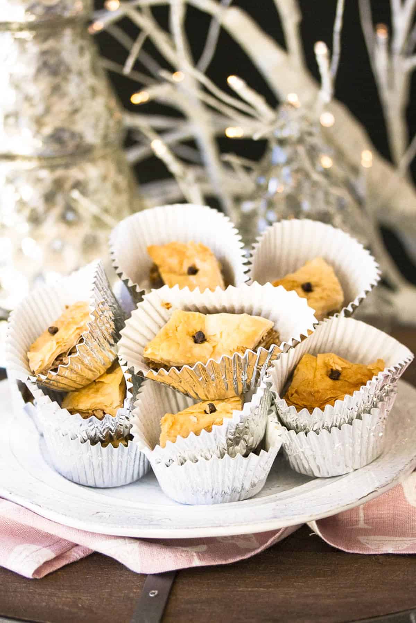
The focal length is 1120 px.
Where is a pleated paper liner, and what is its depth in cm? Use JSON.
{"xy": [225, 367], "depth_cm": 39.1}
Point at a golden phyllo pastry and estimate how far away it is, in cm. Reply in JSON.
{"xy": [207, 337], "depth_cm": 40.7}
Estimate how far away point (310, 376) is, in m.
0.403
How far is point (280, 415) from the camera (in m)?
0.397
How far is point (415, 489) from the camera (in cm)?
41.0
